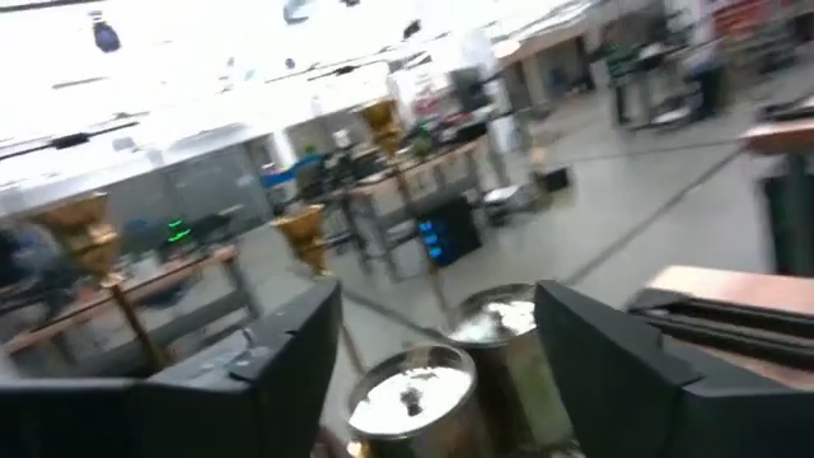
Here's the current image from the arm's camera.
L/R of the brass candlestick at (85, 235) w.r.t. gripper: left
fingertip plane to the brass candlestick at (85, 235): 9.1 centimetres
